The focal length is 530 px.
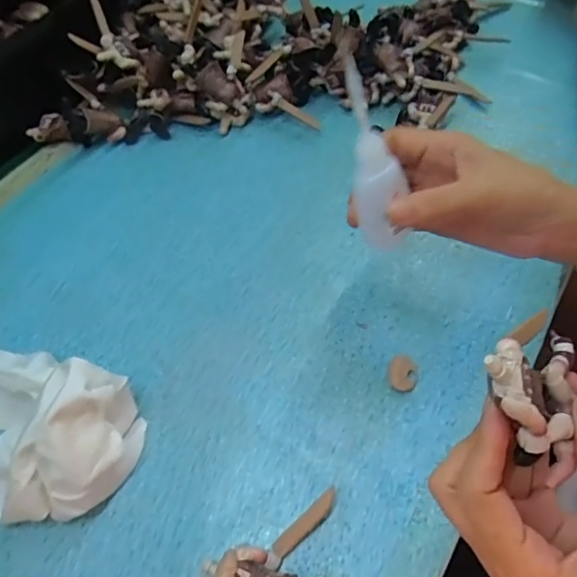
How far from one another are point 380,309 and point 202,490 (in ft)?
0.534

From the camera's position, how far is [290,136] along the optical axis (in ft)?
1.533

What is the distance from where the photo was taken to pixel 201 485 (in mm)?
319

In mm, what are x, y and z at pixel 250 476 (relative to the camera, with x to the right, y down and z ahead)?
(-22, 110, 319)

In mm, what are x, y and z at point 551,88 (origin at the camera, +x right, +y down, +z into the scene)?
(248, -189, 477)

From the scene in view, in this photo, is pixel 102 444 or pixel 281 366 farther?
pixel 281 366

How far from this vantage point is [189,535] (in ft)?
0.997

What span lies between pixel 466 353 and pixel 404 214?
0.122 m

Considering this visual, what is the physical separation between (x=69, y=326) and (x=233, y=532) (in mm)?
182

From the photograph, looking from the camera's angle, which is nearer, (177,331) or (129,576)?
(129,576)

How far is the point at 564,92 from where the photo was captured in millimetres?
473

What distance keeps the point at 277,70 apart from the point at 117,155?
167 millimetres

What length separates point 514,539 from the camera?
0.196 meters

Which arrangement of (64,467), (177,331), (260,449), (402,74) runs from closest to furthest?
(64,467) → (260,449) → (177,331) → (402,74)

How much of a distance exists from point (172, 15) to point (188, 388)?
1.135 feet

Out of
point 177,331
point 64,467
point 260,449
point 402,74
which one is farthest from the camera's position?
point 402,74

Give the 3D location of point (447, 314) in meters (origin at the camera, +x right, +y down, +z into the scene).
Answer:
(0.111, 0.018, 0.367)

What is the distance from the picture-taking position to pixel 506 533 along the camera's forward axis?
0.197 metres

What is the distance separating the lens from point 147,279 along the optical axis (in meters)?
0.395

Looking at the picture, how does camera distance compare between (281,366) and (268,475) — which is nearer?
(268,475)

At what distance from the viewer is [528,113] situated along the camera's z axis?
18.21 inches

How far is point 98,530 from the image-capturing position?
1.028ft

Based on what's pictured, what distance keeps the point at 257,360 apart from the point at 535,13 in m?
0.464
